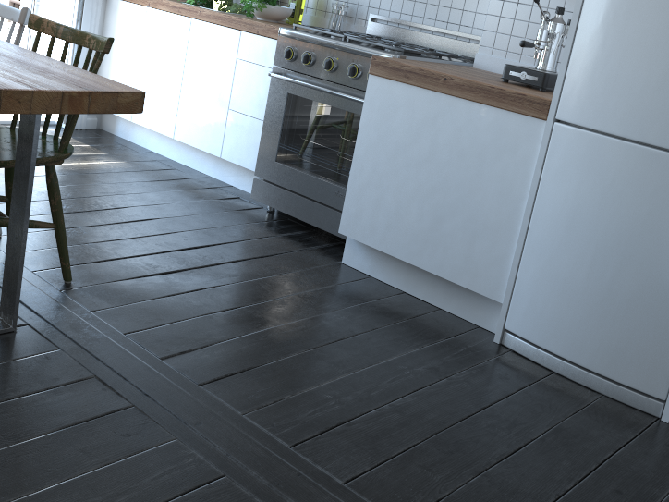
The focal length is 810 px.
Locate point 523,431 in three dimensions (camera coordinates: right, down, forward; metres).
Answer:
(0.53, 0.50, 2.35)

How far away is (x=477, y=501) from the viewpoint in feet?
6.50

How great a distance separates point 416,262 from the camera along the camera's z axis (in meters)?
3.12

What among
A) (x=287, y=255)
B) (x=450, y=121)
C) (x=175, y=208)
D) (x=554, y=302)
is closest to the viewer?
(x=554, y=302)

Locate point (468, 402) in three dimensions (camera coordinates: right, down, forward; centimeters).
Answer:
(40, 44, 245)

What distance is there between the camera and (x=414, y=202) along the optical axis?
3088mm

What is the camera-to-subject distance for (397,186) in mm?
3131

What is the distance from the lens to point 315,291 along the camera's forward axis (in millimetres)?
3076

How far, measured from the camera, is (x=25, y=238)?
226cm

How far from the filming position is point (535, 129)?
273 cm

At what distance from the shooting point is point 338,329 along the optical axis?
2.77 meters

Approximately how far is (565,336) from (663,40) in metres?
1.00

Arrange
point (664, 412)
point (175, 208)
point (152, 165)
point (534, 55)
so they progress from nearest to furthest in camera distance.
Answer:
point (664, 412) < point (534, 55) < point (175, 208) < point (152, 165)

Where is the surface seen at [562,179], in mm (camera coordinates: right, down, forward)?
(754, -235, 2675)

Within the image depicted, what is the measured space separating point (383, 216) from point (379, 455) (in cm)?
128

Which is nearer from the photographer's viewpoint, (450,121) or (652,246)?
(652,246)

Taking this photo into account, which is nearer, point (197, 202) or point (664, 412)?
point (664, 412)

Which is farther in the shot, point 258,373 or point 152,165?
point 152,165

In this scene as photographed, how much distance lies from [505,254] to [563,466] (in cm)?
86

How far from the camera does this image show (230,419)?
2.11 m

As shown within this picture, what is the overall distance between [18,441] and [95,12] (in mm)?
3447

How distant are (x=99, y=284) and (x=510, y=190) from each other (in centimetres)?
144

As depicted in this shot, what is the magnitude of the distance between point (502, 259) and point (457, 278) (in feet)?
0.66
